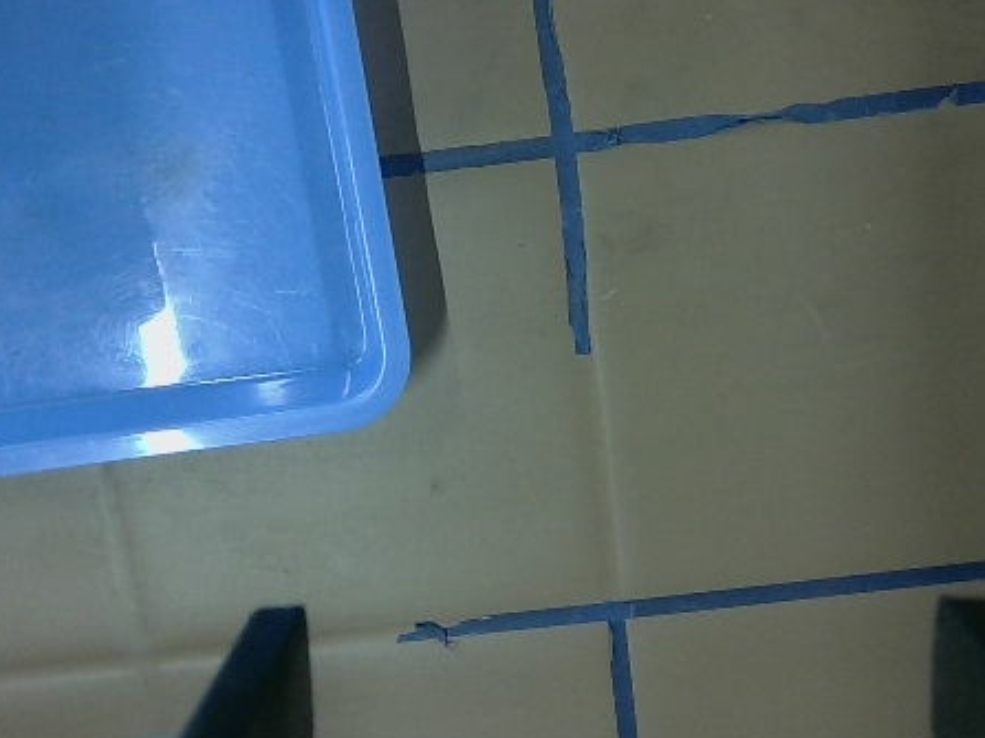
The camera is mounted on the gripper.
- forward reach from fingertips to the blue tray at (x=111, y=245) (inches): 13
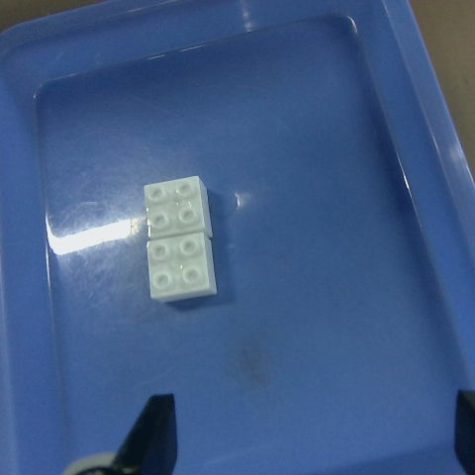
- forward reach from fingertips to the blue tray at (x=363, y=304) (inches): 4
